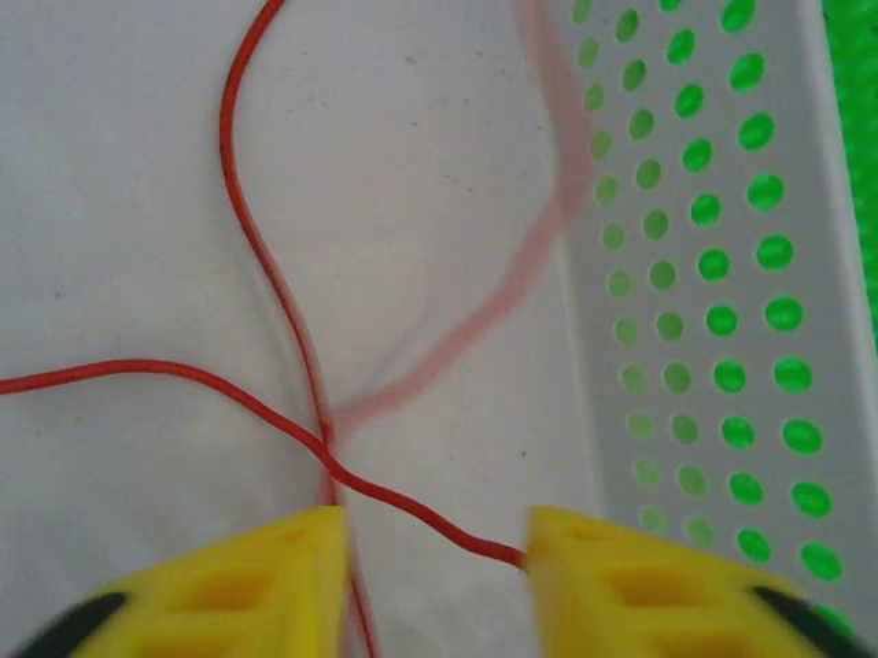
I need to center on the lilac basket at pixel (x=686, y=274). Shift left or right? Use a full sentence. From the hand's current position, the lilac basket at pixel (x=686, y=274) is to the right.
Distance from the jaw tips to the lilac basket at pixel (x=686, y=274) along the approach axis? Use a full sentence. Looking down the gripper's axis, the fingertips are behind the lilac basket at pixel (x=686, y=274) by 6.6cm.
